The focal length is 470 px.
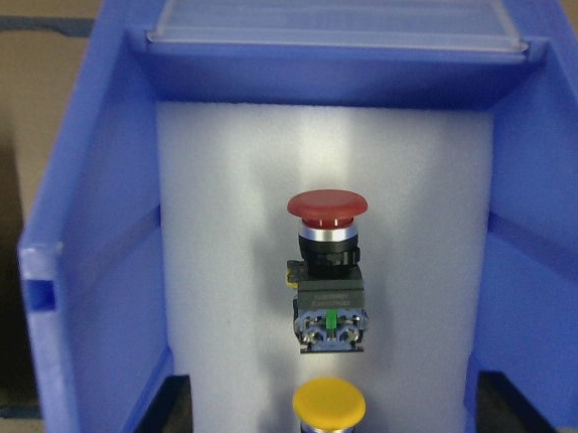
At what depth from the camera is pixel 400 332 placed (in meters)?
0.265

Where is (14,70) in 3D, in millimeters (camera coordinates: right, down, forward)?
(-152, -81, 261)

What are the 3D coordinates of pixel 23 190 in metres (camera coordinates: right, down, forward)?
(-0.155, -0.015, 0.276)

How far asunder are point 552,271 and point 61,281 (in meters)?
0.187

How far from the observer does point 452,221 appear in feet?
0.822

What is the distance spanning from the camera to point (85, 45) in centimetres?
25.8

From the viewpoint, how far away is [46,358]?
14.8 centimetres

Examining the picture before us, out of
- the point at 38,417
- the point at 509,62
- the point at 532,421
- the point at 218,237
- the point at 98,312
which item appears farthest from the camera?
the point at 38,417

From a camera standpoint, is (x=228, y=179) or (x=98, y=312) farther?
(x=228, y=179)

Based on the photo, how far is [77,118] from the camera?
166 mm

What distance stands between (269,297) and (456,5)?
172mm

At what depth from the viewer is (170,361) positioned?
0.262 metres

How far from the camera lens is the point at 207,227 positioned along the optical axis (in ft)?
0.820

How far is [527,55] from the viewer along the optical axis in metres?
0.198

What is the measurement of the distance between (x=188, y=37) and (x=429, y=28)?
103 mm

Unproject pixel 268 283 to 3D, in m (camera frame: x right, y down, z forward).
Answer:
(-0.011, 0.037, 0.258)

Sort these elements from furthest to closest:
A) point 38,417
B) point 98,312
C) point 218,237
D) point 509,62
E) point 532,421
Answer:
1. point 38,417
2. point 218,237
3. point 509,62
4. point 98,312
5. point 532,421

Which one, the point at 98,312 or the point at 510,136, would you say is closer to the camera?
the point at 98,312

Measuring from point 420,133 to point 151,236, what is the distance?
146mm

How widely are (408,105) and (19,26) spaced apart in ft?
0.701

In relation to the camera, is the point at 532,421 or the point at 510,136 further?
the point at 510,136

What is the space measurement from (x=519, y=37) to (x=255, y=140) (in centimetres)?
12.9

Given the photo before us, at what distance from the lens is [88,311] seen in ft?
0.537
